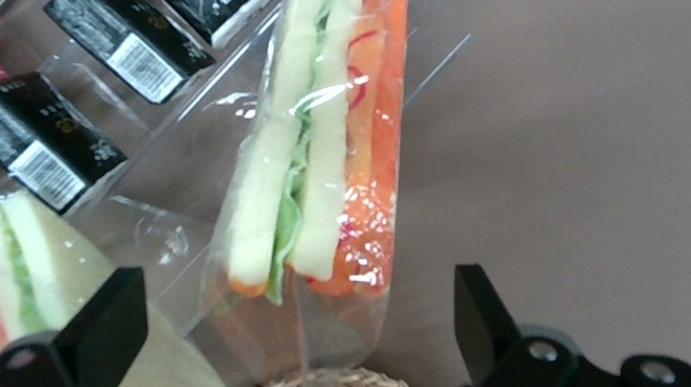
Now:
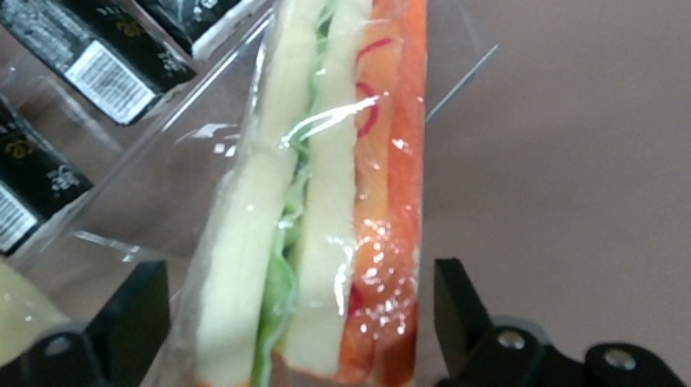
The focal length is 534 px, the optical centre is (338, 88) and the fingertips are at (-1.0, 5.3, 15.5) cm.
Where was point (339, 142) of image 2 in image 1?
[334, 112]
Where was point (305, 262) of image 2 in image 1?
[308, 201]
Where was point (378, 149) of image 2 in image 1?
[365, 118]
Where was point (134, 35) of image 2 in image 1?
[163, 27]
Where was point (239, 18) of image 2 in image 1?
[251, 12]
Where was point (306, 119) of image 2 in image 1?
[308, 95]
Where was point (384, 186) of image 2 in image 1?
[369, 146]
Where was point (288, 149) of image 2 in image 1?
[294, 118]
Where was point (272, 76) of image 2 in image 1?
[281, 62]
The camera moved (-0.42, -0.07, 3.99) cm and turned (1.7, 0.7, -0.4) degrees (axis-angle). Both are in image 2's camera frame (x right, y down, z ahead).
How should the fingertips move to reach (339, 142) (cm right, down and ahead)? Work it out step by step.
In image 1: (334, 112)
Lens distortion: small, but there's too little parallax to triangulate reliably
Depth ≈ 13.9 cm
Right of the camera = (x - centre x) · depth / focal length = (339 - 338) · 13.9 / 534 = 0.0 cm
Down from the camera = (y - centre y) · depth / focal length = (142 - 88) · 13.9 / 534 = 1.4 cm
From the fingertips = (right, down, depth) - fingertips = (0.0, 1.4, 13.9) - (-1.0, 5.3, 15.5) = (1.0, -3.9, -1.6) cm
Would the fingertips close on that exact spot? no
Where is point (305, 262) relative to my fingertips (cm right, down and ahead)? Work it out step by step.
In image 1: (308, 201)
Lens distortion: small
With the camera's turn undone = (308, 201) rotated by (-1.7, -0.7, 0.4) degrees = (300, 218)
Shift in y = 218 - 262 = -44 px
Pixels from centre = 218 - 88 = 130 px
Depth = (focal length · move down - pixels from centre · move ahead) / shift = (534 · (-0.07) - 130 · 3.99) / (-44) = (-37.38 - 518.7) / (-44) = -556.08 / (-44) = 12.6 cm
Right of the camera = (x - centre x) · depth / focal length = (305 - 338) · 12.6 / 534 = -0.8 cm
Down from the camera = (y - centre y) · depth / focal length = (262 - 88) · 12.6 / 534 = 4.1 cm
From the fingertips = (right, down, depth) - fingertips = (-0.8, 4.1, 12.6) - (-1.0, 5.3, 15.5) = (0.2, -1.2, -2.9) cm
Would the fingertips close on that exact spot? maybe
